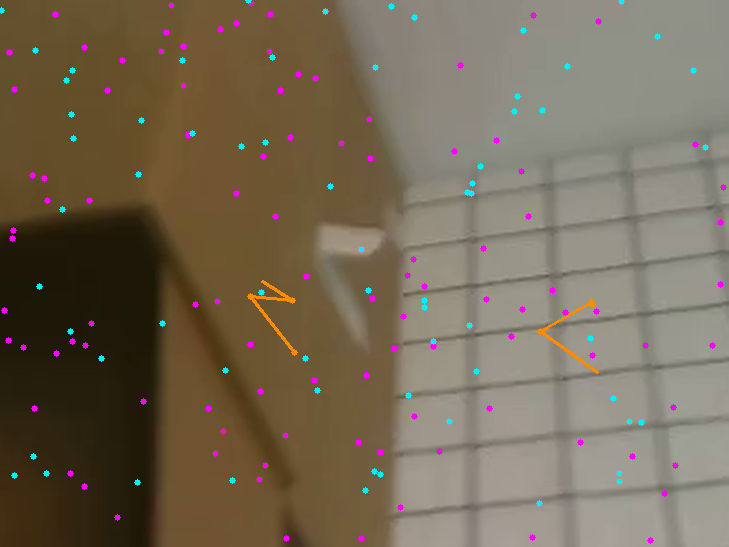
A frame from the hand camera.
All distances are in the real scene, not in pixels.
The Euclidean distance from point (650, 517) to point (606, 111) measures twenty-six centimetres.
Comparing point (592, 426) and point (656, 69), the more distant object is point (656, 69).
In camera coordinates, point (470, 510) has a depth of sixty-one centimetres.
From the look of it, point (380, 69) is seventy-four centimetres from the camera.
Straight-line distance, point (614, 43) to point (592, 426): twenty-two centimetres.
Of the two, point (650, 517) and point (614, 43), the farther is point (614, 43).
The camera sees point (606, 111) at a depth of seventy-four centimetres.
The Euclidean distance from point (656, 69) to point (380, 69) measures fifteen centimetres.
